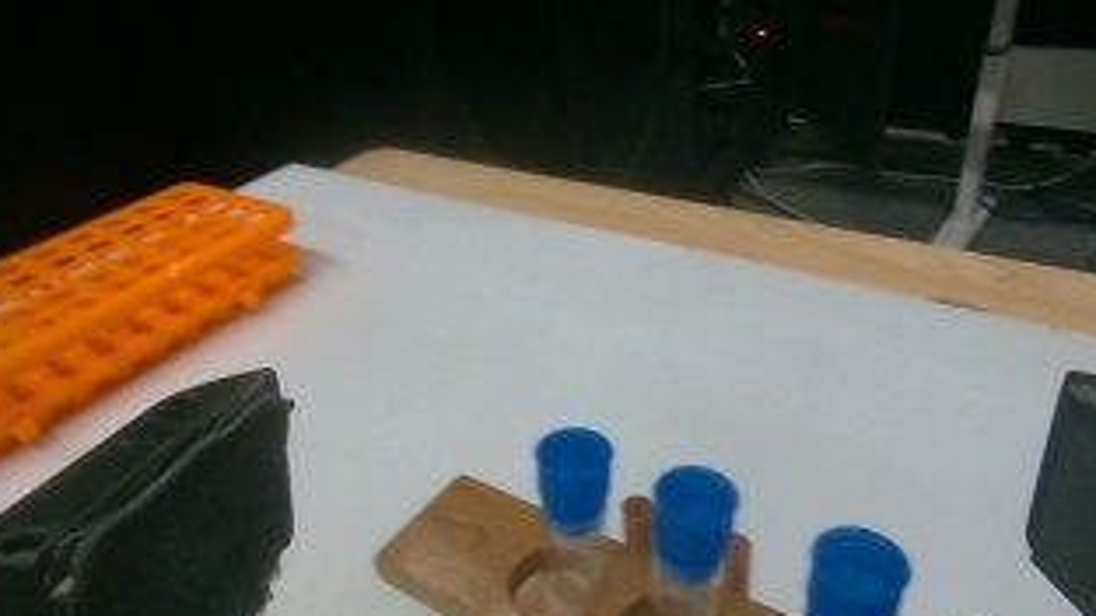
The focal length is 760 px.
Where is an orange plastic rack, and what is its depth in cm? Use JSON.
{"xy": [1, 348], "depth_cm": 37.3}
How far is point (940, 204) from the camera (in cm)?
175.2
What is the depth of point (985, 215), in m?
1.665
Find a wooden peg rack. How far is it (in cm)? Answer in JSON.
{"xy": [453, 558], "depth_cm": 18.7}
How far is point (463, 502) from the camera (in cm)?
20.2
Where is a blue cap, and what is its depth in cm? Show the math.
Position in the image: (698, 502)
Edges: (696, 467), (696, 582)
Apparent size = 582 − 467 = 115 px
Actual size ≈ 2.2 cm
Depth = focal length × actual size / apparent size = 760 × 2.2 / 115 = 14.5 cm
